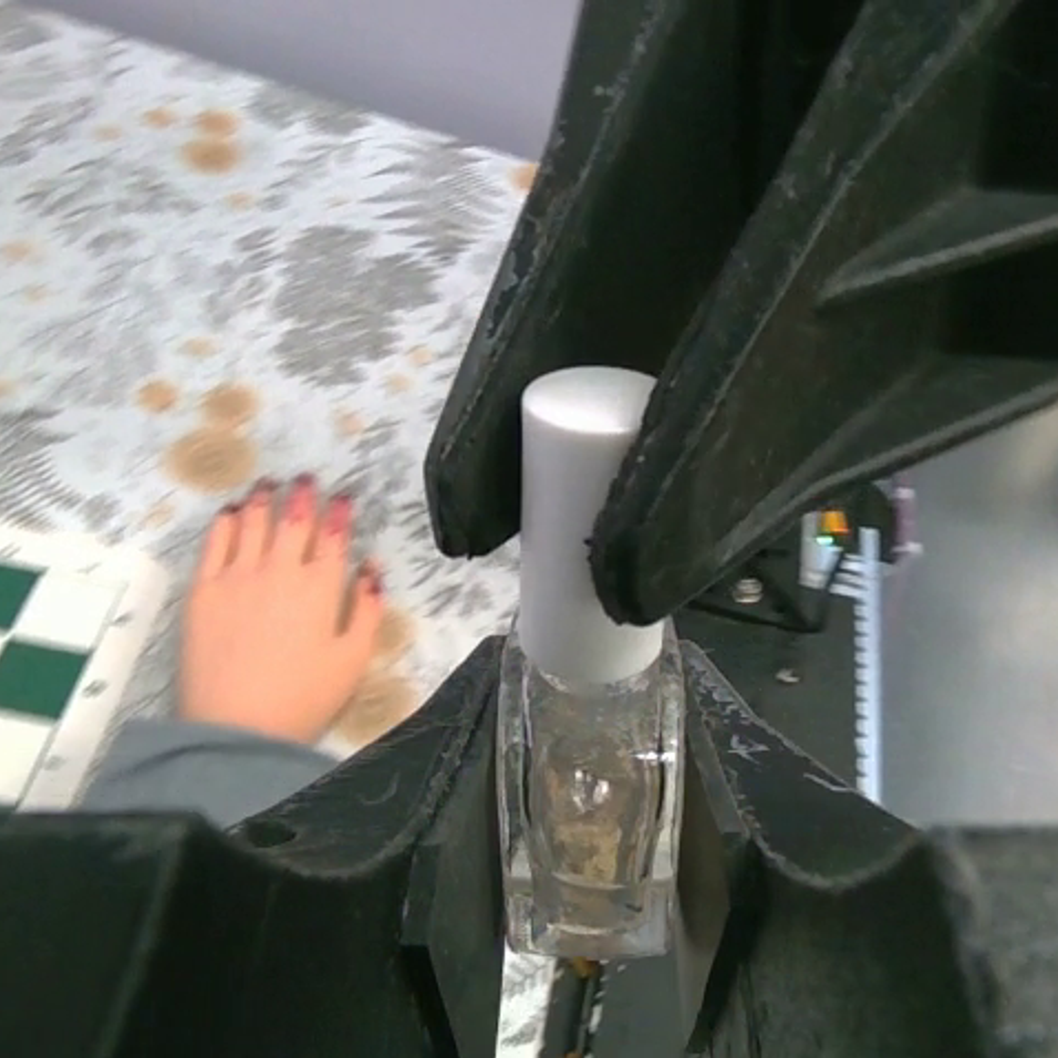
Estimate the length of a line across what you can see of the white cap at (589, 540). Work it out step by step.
Actual span ≈ 3.5 cm
Edge pixels: (589, 366), (589, 687)
Span in the image = 687 − 366 = 321 px
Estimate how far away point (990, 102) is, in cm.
10.7
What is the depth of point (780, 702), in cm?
50.7
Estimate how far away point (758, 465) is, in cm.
9.5
